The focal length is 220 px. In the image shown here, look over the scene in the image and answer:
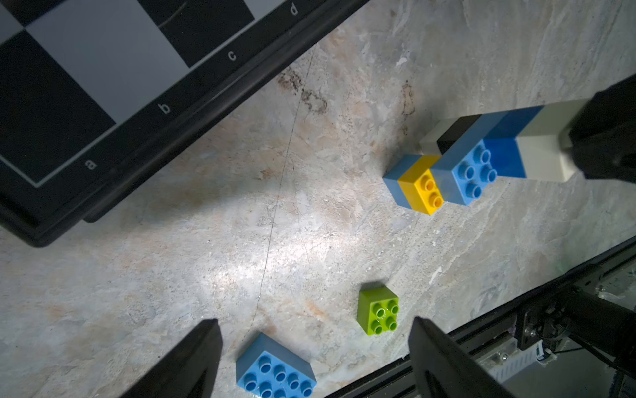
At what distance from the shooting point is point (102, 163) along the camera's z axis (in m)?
0.099

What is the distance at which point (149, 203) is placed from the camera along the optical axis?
14.3 cm

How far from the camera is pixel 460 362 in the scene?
0.067 metres

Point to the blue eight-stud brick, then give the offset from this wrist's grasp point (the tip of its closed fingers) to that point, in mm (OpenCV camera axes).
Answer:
(276,371), offset (-30, 73, 79)

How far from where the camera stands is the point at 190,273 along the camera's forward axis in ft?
0.522

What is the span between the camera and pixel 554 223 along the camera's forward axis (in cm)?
30.9

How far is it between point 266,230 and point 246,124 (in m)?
0.073

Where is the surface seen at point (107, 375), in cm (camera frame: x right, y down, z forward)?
(-14.2, 11.2, 15.3)

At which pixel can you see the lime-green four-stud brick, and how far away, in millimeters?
(378,311), 202 millimeters

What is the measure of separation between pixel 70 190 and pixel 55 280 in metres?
0.078

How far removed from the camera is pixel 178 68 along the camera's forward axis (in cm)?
10.2

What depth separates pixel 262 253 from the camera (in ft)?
0.572

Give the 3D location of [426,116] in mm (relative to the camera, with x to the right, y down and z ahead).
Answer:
(102, -73, 202)

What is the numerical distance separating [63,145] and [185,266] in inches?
3.62

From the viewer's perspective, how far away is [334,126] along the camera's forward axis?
175 millimetres

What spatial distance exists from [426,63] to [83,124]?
0.234 metres

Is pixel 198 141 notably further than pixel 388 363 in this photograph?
No

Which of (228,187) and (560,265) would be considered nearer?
(228,187)

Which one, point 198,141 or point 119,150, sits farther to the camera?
point 198,141
